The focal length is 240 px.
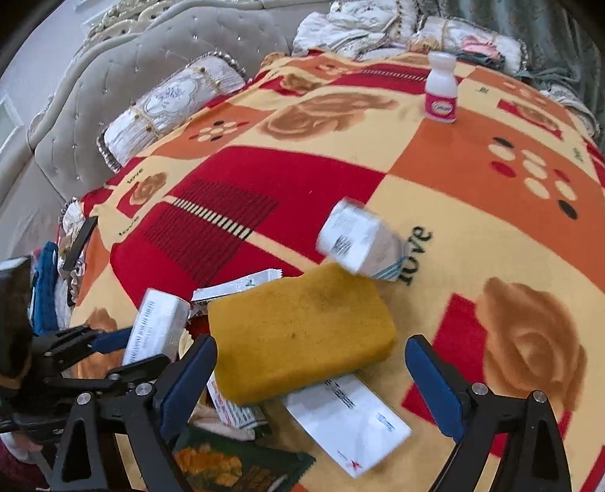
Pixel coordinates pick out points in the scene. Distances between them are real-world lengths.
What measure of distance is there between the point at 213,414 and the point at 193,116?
2.599 ft

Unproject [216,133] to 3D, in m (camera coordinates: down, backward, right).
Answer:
(-0.279, -0.527, -0.208)

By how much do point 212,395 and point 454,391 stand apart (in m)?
0.136

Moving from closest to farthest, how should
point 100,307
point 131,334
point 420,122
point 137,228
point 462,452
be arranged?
point 462,452
point 131,334
point 100,307
point 420,122
point 137,228

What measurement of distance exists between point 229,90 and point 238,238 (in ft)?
2.843

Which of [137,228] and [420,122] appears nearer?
[420,122]

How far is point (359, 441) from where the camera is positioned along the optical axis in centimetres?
9.4

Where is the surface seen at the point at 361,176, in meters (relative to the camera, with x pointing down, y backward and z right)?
(-0.071, -0.235, 0.059)

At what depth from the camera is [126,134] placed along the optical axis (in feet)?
2.081

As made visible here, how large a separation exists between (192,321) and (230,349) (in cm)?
8.8

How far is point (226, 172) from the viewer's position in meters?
0.302

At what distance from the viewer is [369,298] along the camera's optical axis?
126 mm

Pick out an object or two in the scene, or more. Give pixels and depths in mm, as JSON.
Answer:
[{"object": "dark green packet", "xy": [235, 464], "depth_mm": 81}, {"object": "small white carton", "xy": [357, 239], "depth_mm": 118}, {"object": "yellow sponge", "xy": [302, 330], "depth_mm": 118}, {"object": "flat white packet", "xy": [353, 421], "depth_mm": 102}]

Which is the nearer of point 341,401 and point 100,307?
point 341,401

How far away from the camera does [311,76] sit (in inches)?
25.37

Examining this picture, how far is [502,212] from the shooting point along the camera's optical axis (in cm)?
17.2

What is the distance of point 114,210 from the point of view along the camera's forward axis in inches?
18.18

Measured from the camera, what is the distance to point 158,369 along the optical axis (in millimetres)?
136
